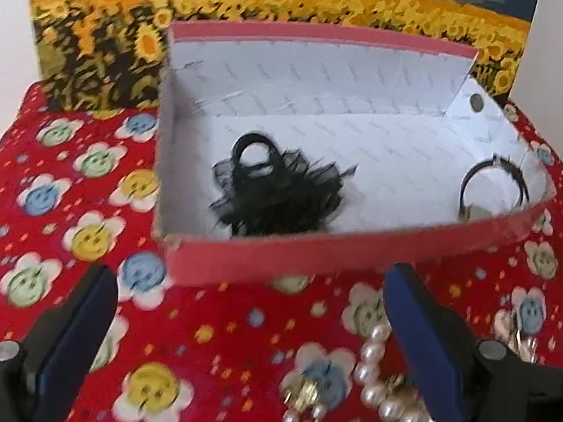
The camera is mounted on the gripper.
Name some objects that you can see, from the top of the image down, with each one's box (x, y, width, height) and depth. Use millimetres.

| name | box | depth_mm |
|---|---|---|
| black lace scrunchie | [210, 132, 145, 104] | 223 |
| black bracelet | [458, 154, 71, 68] | 269 |

